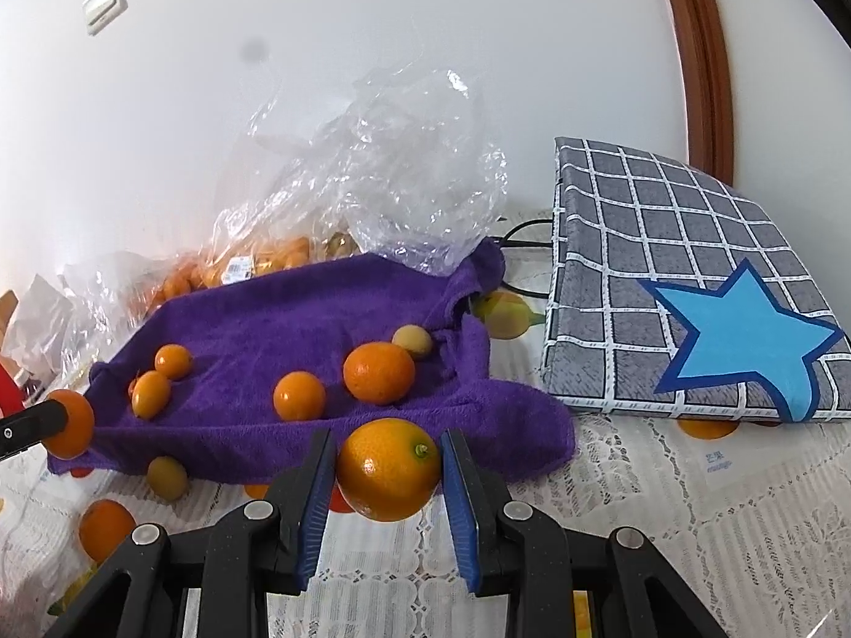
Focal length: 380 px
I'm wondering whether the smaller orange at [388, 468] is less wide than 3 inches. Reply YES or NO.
YES
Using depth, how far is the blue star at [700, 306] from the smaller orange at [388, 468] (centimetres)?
23.1 centimetres
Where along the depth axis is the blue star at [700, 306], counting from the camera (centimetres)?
18.8 centimetres
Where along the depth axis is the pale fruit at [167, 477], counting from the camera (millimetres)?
189 millimetres
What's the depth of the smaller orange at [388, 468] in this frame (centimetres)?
10.5 centimetres
